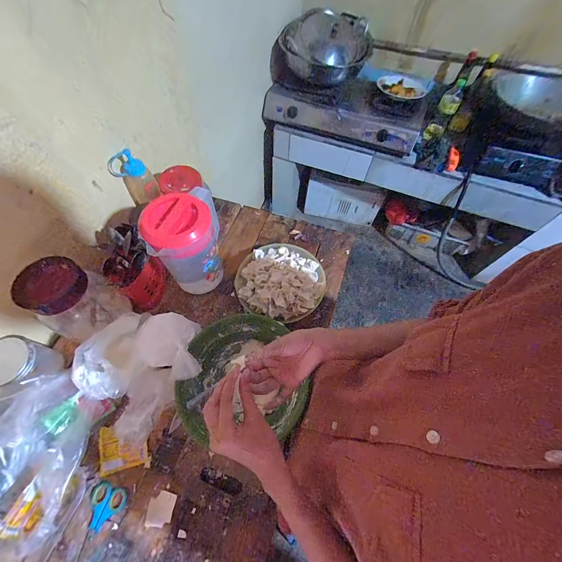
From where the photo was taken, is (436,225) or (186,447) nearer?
(186,447)

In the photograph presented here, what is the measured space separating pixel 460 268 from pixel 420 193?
73.0 centimetres

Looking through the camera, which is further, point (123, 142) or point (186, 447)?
point (123, 142)

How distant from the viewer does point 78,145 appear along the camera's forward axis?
556mm

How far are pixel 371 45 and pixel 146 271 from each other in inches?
61.18

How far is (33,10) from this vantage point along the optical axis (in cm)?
42.8

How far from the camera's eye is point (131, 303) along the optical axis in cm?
61.5

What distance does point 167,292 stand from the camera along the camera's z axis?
0.644 m

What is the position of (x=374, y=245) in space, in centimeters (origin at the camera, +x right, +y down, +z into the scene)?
(60.7, -23.1, 173.1)

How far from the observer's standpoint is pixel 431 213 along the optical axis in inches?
62.87

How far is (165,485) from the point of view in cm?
48.3

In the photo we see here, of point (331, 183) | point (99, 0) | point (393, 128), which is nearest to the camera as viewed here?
point (99, 0)

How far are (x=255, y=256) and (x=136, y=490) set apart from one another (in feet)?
1.705

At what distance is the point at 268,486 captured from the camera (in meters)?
0.314

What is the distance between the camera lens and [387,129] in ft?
3.983

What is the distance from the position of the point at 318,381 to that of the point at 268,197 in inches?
58.17

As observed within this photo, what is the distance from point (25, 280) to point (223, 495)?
51.2 cm

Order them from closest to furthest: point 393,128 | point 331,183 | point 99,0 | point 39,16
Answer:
1. point 39,16
2. point 99,0
3. point 393,128
4. point 331,183

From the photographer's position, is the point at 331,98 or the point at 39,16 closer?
the point at 39,16

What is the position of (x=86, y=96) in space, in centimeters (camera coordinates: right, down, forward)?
(-39.8, -37.7, 54.3)

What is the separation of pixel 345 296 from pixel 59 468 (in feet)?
4.371

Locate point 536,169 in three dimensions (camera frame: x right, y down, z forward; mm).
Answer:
(1125, -489, 1168)

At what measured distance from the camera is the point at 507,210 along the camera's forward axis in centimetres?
131.7
